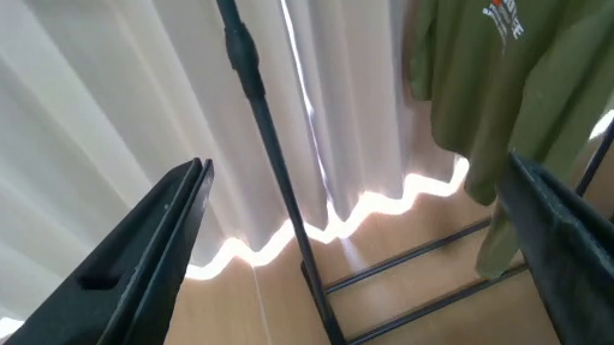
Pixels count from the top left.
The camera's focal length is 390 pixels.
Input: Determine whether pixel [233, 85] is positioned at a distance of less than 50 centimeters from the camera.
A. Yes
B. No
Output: B. No
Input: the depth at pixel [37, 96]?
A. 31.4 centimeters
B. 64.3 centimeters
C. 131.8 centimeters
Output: B. 64.3 centimeters
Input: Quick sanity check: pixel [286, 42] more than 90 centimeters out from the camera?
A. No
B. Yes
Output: A. No
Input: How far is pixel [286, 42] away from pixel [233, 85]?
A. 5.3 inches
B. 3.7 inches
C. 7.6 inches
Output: A. 5.3 inches
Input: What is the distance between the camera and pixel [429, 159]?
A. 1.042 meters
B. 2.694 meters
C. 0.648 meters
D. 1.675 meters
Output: A. 1.042 meters
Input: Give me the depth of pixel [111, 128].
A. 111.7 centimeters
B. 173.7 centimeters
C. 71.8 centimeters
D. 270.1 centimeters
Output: C. 71.8 centimeters
